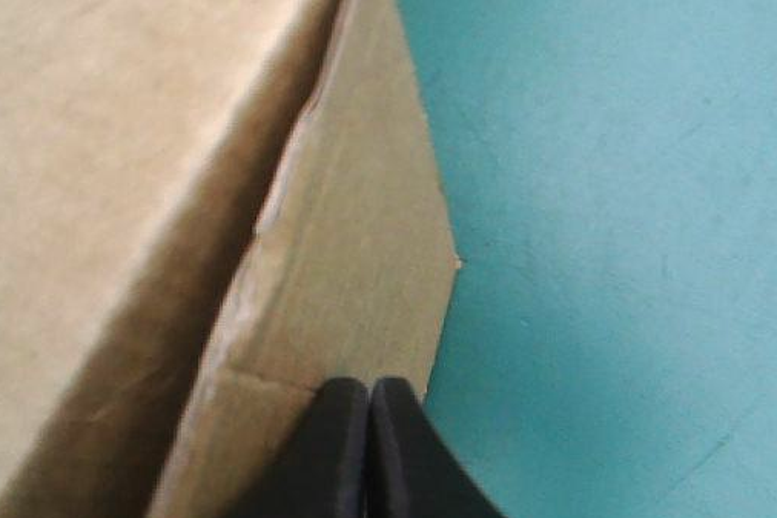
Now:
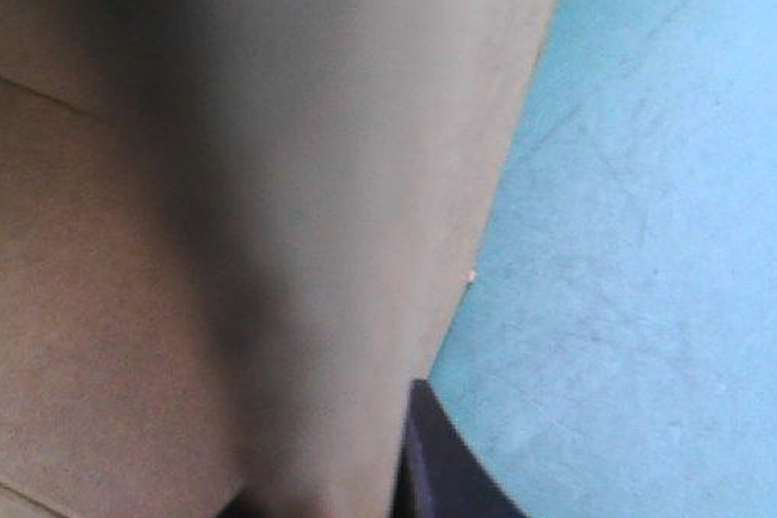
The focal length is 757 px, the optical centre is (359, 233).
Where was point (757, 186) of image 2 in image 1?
[583, 139]
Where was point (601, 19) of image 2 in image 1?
[457, 8]
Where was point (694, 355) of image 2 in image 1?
[536, 280]
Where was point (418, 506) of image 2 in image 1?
on the gripper
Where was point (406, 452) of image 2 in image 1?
on the gripper
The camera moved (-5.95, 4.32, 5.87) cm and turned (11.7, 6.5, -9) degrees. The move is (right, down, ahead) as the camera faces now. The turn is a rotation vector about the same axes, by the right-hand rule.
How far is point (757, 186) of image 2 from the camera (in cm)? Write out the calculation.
In image 1: (583, 139)
Lens distortion: small
Corrected for the turn = (583, 139) rotated by (-11.7, -6.5, 9) degrees = (492, 323)
Disparity in x = 492 - 757 = -265 px
Pixels from centre = 492 - 359 = 133 px
Depth = (focal length * move right - pixels from centre * move ahead) / disparity = (757 * (-5.95) - 133 * 5.87) / (-265) = (-4504.15 - 780.71) / (-265) = -5284.86 / (-265) = 19.9 cm
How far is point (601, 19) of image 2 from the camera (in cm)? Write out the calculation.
In image 1: (457, 8)
Lens distortion: small
Corrected for the turn = (457, 8) rotated by (-11.7, -6.5, 9) degrees = (389, 180)
Disparity in x = 389 - 601 = -212 px
Pixels from centre = 389 - 359 = 30 px
Depth = (focal length * move right - pixels from centre * move ahead) / disparity = (757 * (-5.95) - 30 * 5.87) / (-212) = (-4504.15 - 176.1) / (-212) = -4680.25 / (-212) = 22.1 cm
